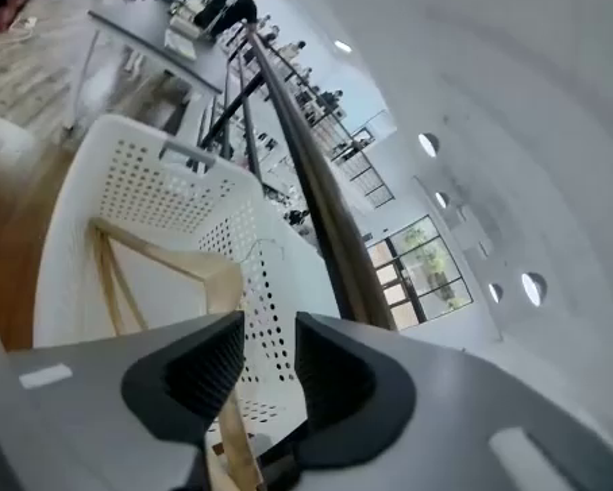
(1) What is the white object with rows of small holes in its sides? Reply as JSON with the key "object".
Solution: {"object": "plastic basket"}
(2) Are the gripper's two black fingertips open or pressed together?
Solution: They are open, with a gap between them.
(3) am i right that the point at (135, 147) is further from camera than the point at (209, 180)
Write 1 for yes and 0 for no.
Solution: 0
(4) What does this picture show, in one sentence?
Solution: A tilted, wide-angle view past a gripper's black-tipped fingers shows a white perforated plastic basket holding tan strap-like material, beside a railing in a bright room with round ceiling lights.
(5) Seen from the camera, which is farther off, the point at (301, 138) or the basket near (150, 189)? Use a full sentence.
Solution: Out of the point at (301, 138) and the basket near (150, 189), the one further from the camera is the point at (301, 138).
